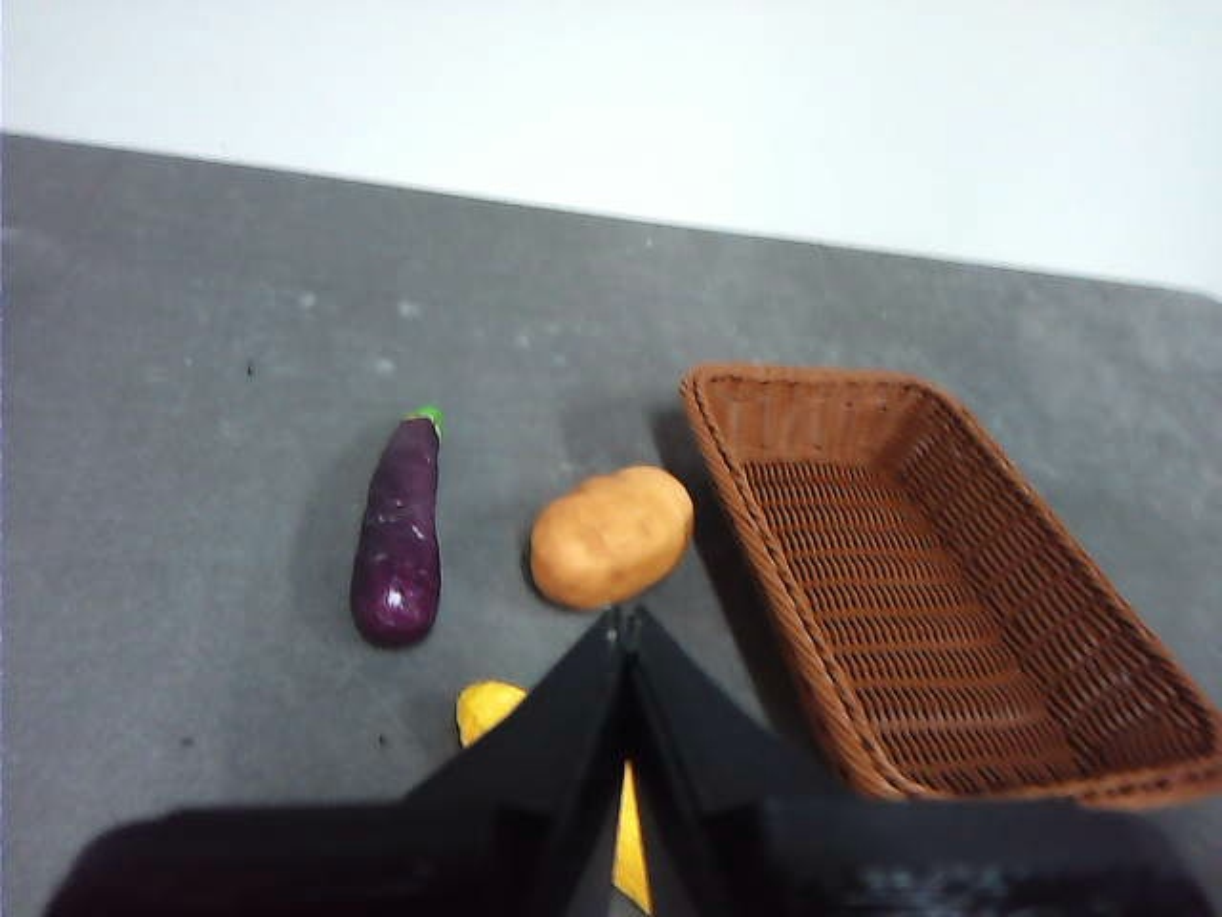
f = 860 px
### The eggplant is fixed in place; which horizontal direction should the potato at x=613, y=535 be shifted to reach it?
left

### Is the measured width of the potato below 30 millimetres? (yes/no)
No

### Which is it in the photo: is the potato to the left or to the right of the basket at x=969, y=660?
left

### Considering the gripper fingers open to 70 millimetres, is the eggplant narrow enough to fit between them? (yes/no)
Yes

